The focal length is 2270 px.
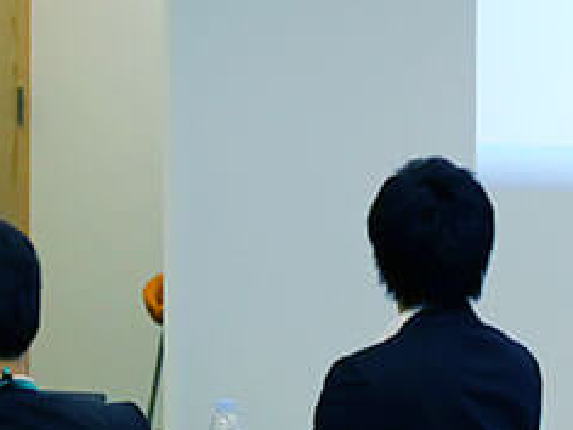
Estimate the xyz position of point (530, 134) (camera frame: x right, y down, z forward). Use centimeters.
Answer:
(71, -23, 659)

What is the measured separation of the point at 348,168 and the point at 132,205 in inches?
110

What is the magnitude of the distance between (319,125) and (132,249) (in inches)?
110

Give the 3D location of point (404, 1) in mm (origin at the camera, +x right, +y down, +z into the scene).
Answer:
(352, -638, 6759)

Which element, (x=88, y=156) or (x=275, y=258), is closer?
(x=275, y=258)

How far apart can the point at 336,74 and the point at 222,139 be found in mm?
442

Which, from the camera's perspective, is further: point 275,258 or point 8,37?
point 8,37

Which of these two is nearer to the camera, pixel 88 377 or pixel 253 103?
pixel 253 103

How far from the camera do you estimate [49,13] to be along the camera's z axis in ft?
31.8

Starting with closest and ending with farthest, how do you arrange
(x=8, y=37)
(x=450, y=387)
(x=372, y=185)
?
1. (x=450, y=387)
2. (x=372, y=185)
3. (x=8, y=37)

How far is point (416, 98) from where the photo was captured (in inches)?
266

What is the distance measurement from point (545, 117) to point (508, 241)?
0.38m

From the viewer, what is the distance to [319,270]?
22.8 ft

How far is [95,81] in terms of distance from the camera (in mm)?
9578

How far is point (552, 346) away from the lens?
262 inches

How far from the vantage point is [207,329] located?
710 centimetres

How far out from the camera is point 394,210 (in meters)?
3.94

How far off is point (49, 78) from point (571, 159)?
365 cm

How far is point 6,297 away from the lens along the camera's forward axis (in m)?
3.25

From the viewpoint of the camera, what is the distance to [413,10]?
6.74m

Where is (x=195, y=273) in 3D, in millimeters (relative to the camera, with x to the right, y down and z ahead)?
(-284, 182, 7113)

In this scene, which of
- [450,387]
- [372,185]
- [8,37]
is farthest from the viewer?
[8,37]

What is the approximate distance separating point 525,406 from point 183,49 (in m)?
3.43
